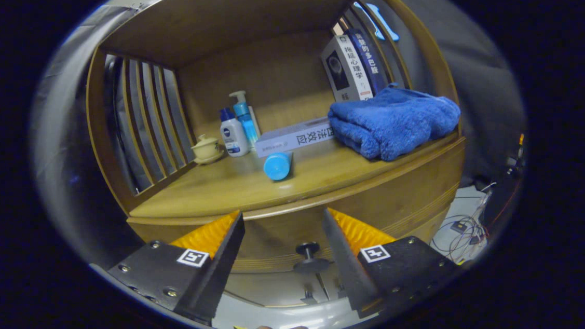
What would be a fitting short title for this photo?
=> Gripper facing a wooden shelf
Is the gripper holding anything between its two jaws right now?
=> No, there is nothing between the jaws.
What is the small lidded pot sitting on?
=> The small lidded pot is on the wooden shelf.
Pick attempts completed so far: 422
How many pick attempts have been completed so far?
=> So far, 422 pick attempts have been completed.
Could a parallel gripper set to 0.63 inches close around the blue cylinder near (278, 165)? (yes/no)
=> no
